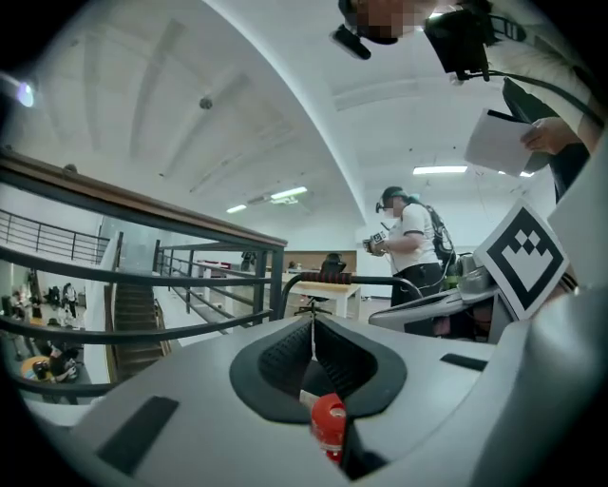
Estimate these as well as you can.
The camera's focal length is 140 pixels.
Prompt: is the point at [416, 169] closer than 4 m to the camera
Answer yes or no.
Response: Yes

Prompt: Range to the point at [275, 169] (m)? Leave out the unit.
Response: 3.7

Prompt: Can you tell how far the point at [282, 210] is from the camera (m)? Leave out the unit.
Response: 5.9

Prompt: Which is nearer in depth, the point at [275, 127] or the point at [310, 117]?
Response: point at [310, 117]

Prompt: Give me the depth of the point at [356, 119]. Report lengths in m. Leave out the unit.
Response: 2.1

Prompt: how far is it the point at [275, 217] to the point at [282, 210]
Report lengths in m. Leave out the unit.
Response: 0.4

